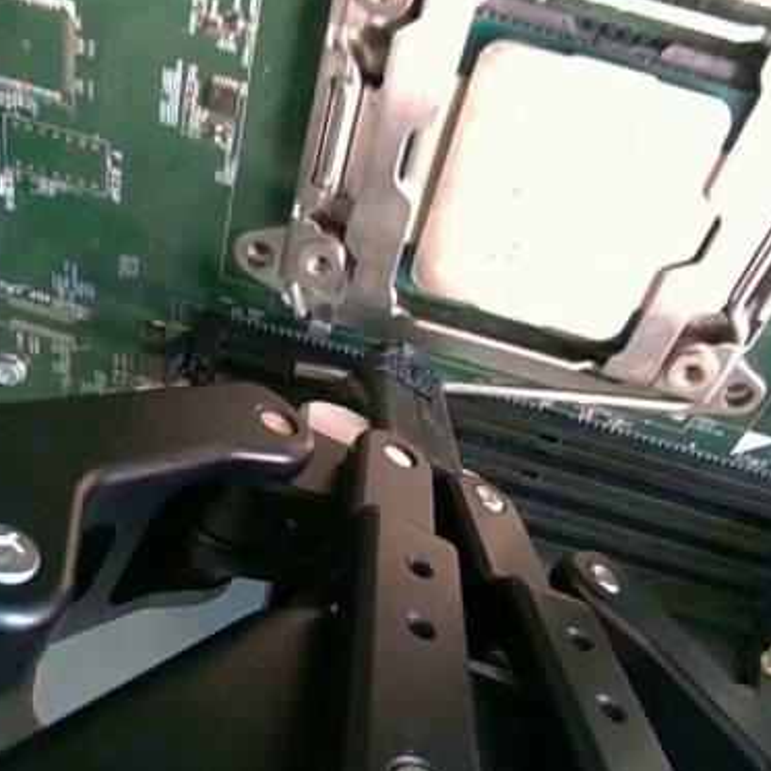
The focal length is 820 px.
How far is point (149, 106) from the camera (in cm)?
14.1
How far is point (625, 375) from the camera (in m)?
0.149
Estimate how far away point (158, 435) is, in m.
0.100
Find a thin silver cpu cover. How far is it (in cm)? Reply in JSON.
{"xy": [581, 162], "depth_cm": 12.5}
